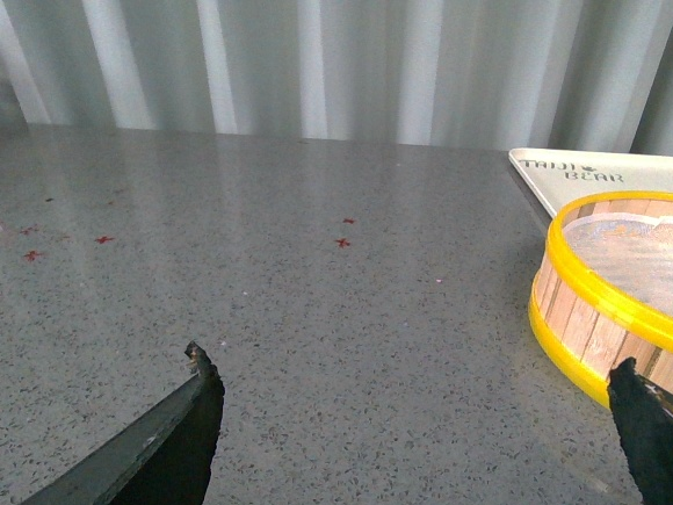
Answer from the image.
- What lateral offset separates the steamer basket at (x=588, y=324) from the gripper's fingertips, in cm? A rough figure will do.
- Right by 11 cm
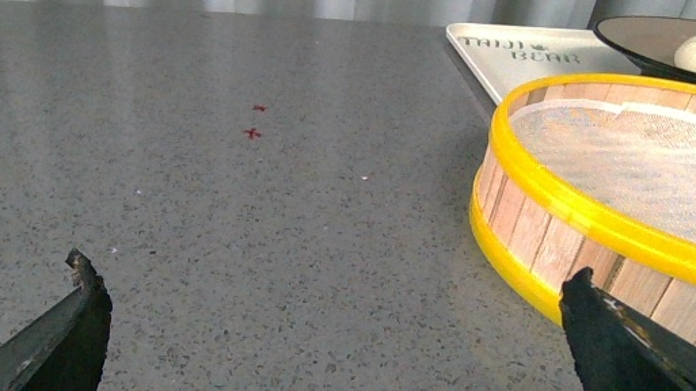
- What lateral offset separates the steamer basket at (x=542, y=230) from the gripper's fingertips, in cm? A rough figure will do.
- Right by 12 cm
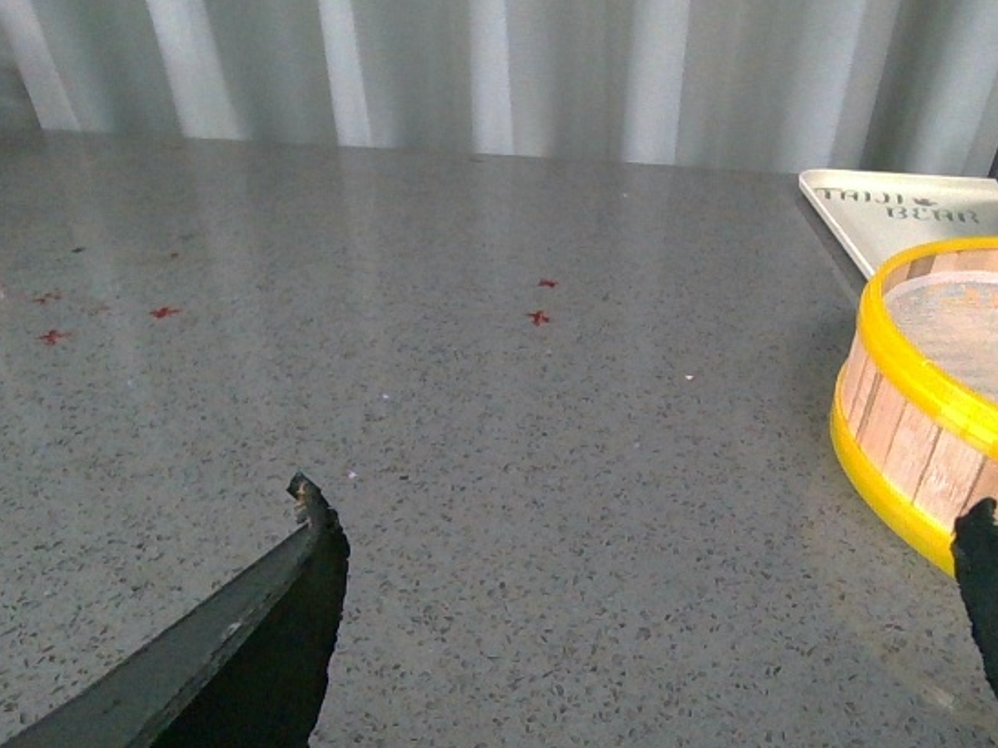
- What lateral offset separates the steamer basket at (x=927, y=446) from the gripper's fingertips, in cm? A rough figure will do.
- Right by 12 cm
